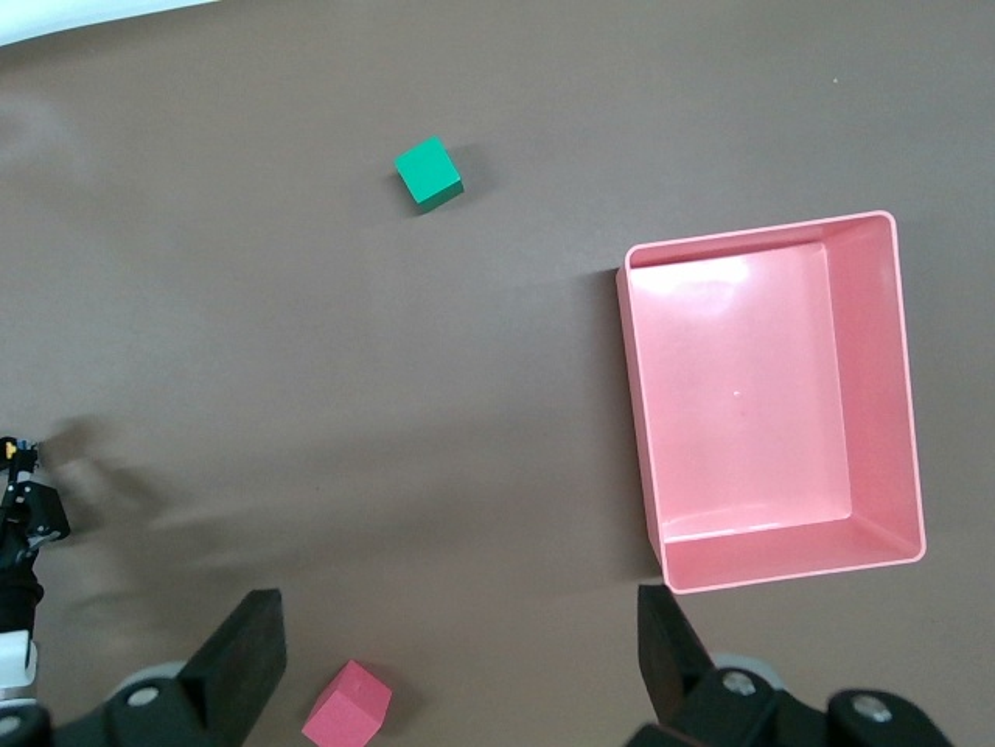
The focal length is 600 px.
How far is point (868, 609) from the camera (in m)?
0.653
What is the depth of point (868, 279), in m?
0.573
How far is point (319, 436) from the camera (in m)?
0.645
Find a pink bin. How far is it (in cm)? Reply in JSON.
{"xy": [765, 333], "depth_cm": 63.0}
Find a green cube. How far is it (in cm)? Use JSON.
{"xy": [429, 175], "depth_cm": 57.7}
